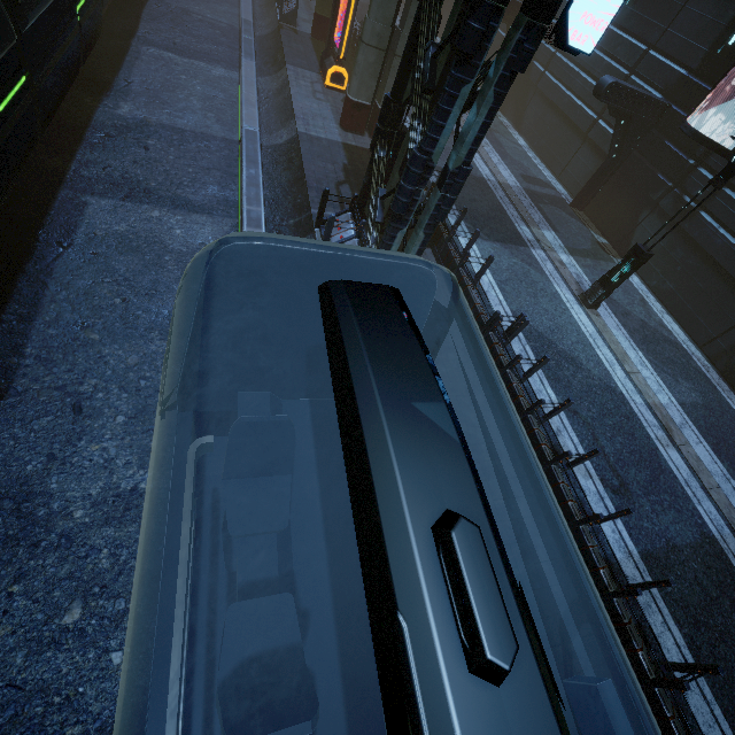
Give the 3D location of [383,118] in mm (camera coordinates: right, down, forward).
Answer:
(382, -6131, 9062)

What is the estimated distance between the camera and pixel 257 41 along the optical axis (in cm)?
2117

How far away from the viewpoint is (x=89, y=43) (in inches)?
497

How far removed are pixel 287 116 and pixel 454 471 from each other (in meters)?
18.2

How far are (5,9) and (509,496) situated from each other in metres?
15.0

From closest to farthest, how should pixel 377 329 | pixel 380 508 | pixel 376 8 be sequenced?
pixel 380 508, pixel 377 329, pixel 376 8

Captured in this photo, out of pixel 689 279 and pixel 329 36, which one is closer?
pixel 689 279

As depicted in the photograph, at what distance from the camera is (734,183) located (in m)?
13.3

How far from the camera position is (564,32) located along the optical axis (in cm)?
618

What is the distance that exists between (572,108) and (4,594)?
27663mm

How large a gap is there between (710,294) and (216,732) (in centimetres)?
1901

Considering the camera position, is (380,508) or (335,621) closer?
(380,508)

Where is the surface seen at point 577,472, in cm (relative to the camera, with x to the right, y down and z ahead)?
(501, 251, 879)

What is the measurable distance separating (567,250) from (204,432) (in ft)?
53.2

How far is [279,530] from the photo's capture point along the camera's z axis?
2729 millimetres

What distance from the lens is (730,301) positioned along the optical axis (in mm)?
13453

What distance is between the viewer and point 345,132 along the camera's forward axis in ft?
51.0

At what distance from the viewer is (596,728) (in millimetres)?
1976

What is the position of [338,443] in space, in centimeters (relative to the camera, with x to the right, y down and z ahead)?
(-30, 79, 380)

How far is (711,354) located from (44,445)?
20.4 metres

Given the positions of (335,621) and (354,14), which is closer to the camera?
(335,621)

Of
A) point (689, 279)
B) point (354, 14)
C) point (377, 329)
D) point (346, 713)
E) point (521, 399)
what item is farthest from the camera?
point (354, 14)

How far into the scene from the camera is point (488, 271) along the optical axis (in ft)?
41.8
